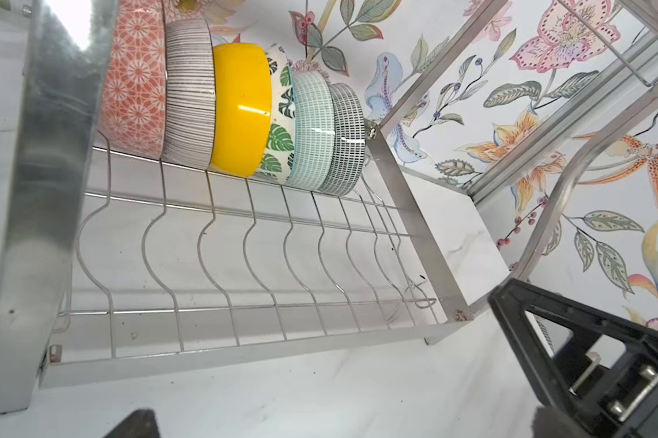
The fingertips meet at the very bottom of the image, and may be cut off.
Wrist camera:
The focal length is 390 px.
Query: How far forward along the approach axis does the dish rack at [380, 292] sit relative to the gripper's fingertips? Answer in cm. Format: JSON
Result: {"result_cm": 29.5}
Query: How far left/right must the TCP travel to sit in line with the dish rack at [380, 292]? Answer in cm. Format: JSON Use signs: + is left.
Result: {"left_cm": -3.8}
